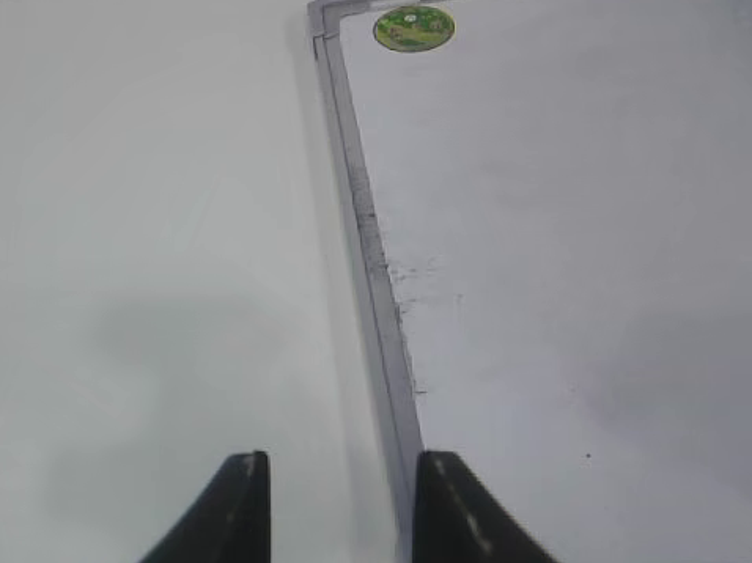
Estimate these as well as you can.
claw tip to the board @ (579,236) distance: 32.5 centimetres.
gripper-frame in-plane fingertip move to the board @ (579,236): Right 12.8 centimetres, then down 3.7 centimetres.
